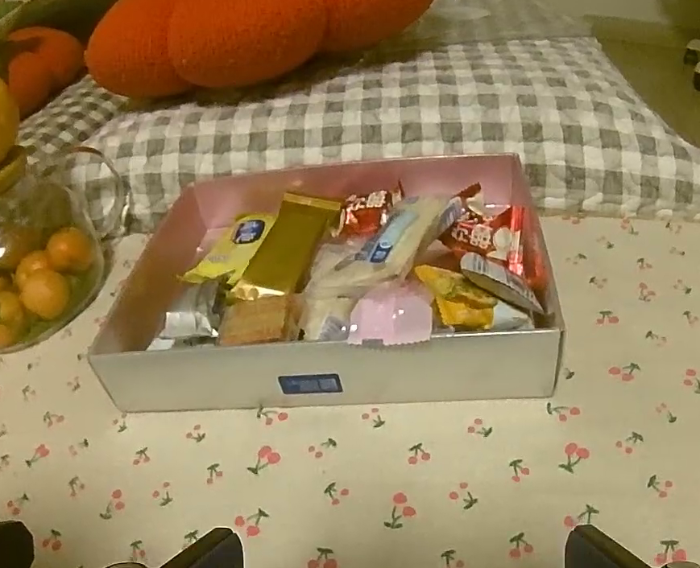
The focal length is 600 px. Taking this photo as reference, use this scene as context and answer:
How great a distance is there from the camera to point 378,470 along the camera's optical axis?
27.4cm

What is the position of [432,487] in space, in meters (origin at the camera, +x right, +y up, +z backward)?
(0.037, -0.092, -0.261)

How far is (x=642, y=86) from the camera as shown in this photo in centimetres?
160.1

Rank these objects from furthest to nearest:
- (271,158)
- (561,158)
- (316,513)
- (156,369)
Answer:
(271,158), (561,158), (156,369), (316,513)

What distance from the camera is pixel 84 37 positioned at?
84.3 centimetres

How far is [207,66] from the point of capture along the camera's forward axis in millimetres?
465

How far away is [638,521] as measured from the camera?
22.8 cm

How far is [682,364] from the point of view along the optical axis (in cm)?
29.9

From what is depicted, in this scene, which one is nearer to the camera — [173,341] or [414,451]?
[414,451]

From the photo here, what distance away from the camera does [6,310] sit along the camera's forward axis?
399 mm

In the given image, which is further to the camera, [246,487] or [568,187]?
[568,187]

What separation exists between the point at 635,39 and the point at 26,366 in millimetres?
2251

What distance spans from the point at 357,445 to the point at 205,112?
0.34 m

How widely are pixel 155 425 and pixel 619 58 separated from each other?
2.00 m

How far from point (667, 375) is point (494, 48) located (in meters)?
0.40

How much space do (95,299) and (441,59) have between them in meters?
0.37

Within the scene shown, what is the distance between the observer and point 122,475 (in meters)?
0.30

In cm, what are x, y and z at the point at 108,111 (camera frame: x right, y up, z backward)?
(-30.7, 22.9, -70.4)

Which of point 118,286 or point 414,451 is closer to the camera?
point 414,451

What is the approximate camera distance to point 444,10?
2.329 ft

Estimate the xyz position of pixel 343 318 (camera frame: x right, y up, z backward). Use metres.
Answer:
(-0.004, -0.019, -0.330)

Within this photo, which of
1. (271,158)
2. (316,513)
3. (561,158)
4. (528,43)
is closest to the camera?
(316,513)

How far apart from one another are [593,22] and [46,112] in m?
1.96
